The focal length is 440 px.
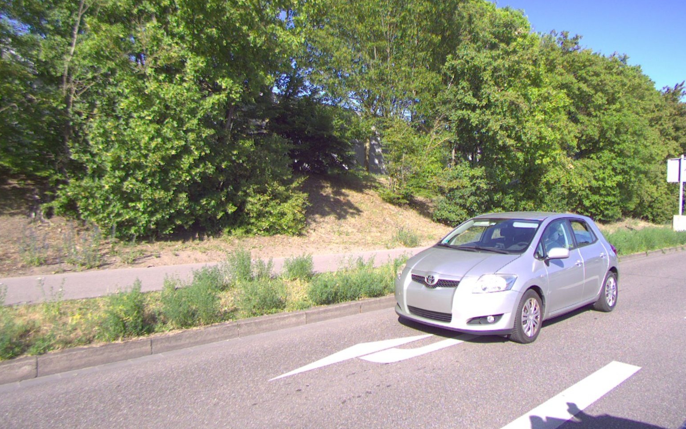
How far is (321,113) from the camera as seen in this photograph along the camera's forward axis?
1511 centimetres

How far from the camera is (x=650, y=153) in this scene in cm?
2596

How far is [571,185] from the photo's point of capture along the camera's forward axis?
2182 cm

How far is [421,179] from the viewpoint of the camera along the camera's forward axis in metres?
17.0

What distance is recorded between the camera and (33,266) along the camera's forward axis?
759 centimetres

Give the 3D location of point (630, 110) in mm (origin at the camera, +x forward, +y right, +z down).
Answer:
(24628, 15998, -5546)

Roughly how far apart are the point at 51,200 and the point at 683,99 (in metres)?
49.0

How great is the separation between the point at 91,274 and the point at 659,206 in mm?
38088

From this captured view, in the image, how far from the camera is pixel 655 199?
3363 centimetres

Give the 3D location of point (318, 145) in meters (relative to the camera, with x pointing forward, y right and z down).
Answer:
(16.66, -0.91, -2.51)

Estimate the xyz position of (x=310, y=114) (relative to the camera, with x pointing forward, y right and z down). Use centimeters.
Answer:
(1541, -114, -336)

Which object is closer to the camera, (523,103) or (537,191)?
(523,103)

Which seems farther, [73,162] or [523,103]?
[523,103]

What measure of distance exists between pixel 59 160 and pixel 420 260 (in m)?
8.26

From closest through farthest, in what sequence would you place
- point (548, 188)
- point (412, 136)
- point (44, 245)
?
point (44, 245) < point (412, 136) < point (548, 188)

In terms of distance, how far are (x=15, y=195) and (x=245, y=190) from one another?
16.6ft

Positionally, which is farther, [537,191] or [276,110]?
[537,191]

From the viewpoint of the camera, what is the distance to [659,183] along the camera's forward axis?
3240cm

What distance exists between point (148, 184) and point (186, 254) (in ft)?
5.27

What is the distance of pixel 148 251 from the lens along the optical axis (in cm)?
910

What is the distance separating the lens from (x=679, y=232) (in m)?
18.6

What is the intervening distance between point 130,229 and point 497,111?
47.6 ft

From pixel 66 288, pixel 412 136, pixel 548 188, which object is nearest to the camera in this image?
pixel 66 288
